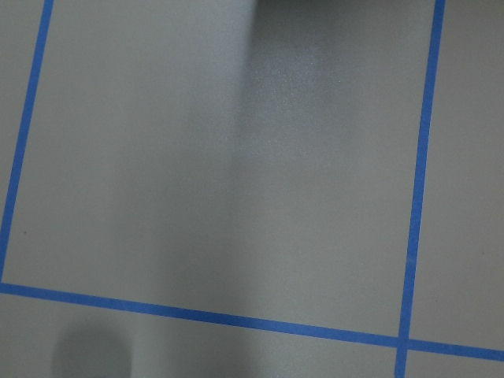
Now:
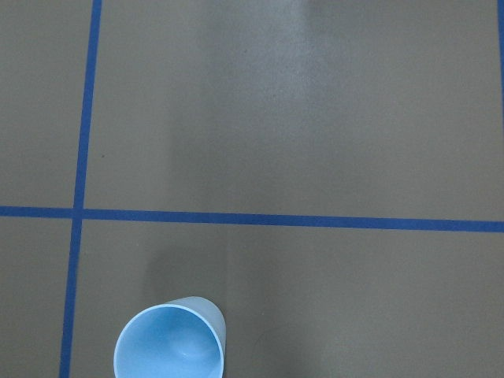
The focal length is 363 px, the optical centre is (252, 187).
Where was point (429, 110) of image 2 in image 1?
[340, 222]
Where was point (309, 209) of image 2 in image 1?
[216, 305]
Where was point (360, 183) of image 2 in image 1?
[267, 285]
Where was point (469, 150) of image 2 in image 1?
[372, 264]
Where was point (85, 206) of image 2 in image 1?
[3, 280]
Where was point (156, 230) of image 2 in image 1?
[69, 310]
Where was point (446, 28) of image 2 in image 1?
[366, 143]
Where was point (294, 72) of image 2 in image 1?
[218, 170]
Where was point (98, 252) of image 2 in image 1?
[11, 326]
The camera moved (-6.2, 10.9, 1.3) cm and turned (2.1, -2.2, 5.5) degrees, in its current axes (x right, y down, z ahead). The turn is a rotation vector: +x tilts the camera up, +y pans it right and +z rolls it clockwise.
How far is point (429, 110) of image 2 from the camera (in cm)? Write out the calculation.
In image 1: (340, 222)
Lens distortion: small
With the camera's turn undone = (340, 222) rotated by (-2.1, 2.2, -5.5) degrees = (359, 226)
Shift in y = 226 − 110 = 116 px
Pixels from centre = 226 − 187 = 39 px
Depth = (focal length × move down − pixels from centre × move ahead) ÷ shift = (363 × 10.9 − 39 × 1.3) ÷ 116 = (3956.7 − 50.7) ÷ 116 = 3906 ÷ 116 = 33.7 cm
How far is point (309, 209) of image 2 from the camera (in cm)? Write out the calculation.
In image 1: (216, 305)
Lens distortion: small
With the camera's turn undone = (216, 305) rotated by (-2.1, 2.2, -5.5) degrees = (242, 322)
Shift in y = 322 − 209 = 113 px
Pixels from centre = 322 − 187 = 135 px
Depth = (focal length × move down − pixels from centre × move ahead) ÷ shift = (363 × 10.9 − 135 × 1.3) ÷ 113 = (3956.7 − 175.5) ÷ 113 = 3781.2 ÷ 113 = 33.5 cm
